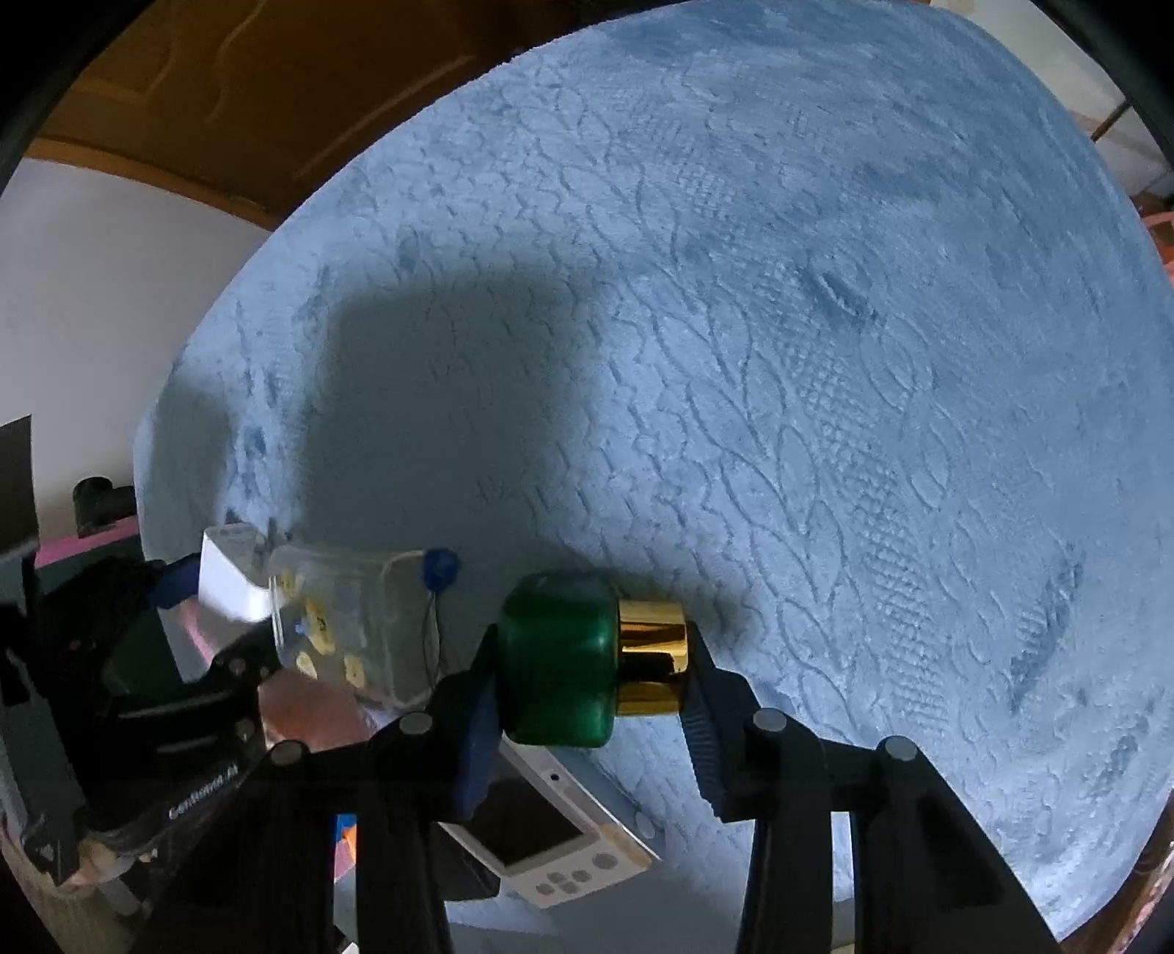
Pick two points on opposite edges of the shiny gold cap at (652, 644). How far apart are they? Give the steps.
Real size ≈ 2.7 cm
Edge pixels: (652, 714), (653, 601)
Size in the image = √((653 − 652)² + (714 − 601)²) = 113 px
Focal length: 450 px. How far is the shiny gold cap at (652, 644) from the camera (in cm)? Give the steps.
Depth = focal length × real size / size in the image = 450 × 2.7 / 113 = 10.8 cm
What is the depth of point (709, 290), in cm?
10.8
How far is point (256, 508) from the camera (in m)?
0.16
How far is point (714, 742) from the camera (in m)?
0.07
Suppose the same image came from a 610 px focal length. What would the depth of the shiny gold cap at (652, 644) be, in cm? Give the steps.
Depth = focal length × real size / size in the image = 610 × 2.7 / 113 = 14.6 cm
